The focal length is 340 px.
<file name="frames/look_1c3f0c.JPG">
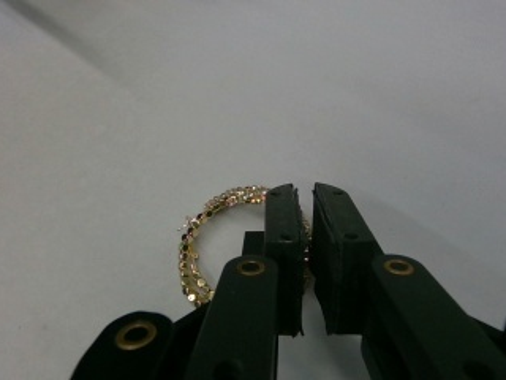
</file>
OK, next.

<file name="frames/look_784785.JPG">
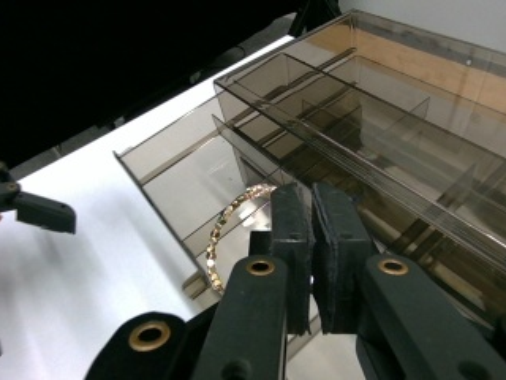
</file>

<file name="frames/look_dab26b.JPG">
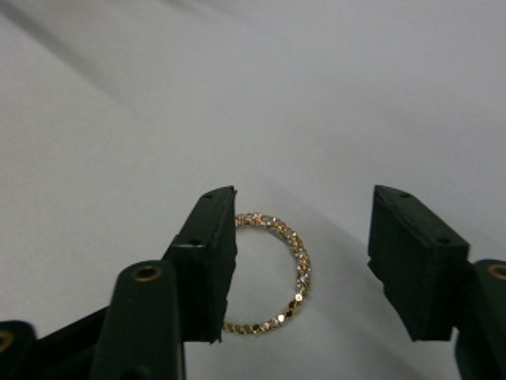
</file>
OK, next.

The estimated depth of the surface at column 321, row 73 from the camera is 169mm.
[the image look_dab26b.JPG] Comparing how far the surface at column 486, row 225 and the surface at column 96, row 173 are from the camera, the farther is the surface at column 96, row 173.
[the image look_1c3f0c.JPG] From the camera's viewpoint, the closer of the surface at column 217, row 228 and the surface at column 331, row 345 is the surface at column 331, row 345.
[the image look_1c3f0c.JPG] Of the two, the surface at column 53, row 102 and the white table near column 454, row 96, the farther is the surface at column 53, row 102.
